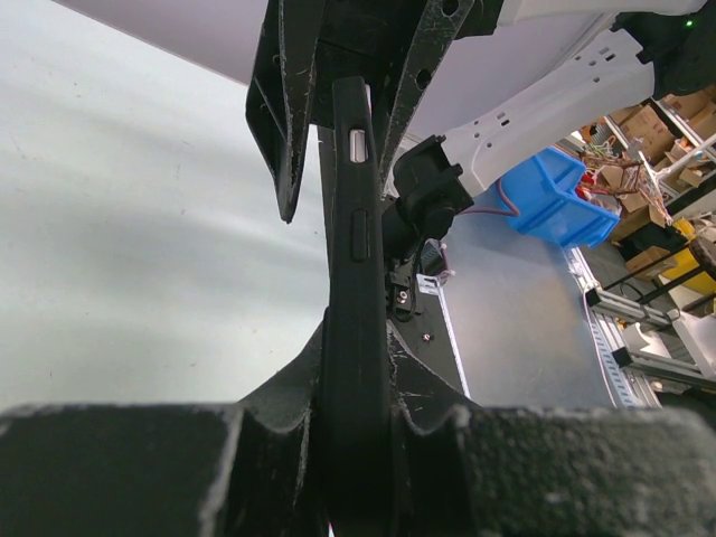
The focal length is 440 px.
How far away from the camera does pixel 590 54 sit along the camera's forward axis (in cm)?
40.1

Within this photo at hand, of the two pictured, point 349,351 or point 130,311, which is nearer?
point 349,351

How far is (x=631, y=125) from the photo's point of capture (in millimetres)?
4291

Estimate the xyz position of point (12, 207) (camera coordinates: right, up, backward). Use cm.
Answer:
(-27.5, 5.1, -34.1)

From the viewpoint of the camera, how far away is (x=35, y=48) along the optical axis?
448 mm

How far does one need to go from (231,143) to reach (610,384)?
661 millimetres

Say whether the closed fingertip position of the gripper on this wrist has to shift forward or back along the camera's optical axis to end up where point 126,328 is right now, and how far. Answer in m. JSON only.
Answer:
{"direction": "forward", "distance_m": 0.186}

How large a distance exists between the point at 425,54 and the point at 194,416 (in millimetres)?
213

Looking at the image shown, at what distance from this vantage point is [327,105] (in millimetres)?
248

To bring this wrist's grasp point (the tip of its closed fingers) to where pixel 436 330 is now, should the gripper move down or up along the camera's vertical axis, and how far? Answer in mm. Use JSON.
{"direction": "down", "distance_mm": 53}

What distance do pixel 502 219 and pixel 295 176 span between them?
68.7 cm

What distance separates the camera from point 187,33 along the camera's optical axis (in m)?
0.608

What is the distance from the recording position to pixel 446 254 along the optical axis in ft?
2.112

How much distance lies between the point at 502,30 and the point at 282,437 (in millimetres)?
786

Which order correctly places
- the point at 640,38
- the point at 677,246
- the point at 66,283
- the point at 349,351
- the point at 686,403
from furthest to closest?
the point at 677,246, the point at 686,403, the point at 640,38, the point at 66,283, the point at 349,351

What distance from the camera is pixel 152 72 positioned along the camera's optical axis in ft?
1.732

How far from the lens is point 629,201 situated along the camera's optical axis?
399.2cm

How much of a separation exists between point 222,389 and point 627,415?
350mm

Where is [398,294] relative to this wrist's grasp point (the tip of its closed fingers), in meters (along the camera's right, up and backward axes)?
(0.045, -0.009, -0.360)

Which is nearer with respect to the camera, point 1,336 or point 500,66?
point 1,336

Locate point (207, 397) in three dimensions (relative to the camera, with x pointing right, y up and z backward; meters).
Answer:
(-0.120, -0.098, -0.339)

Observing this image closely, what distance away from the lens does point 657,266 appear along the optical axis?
3.841 metres

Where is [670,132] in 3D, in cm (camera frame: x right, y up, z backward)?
(284.6, 128.5, -398.6)

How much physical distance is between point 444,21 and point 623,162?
4574mm

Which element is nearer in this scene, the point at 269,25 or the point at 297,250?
the point at 269,25

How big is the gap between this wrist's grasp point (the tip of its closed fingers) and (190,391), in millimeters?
238

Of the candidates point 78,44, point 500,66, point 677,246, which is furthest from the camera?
point 677,246
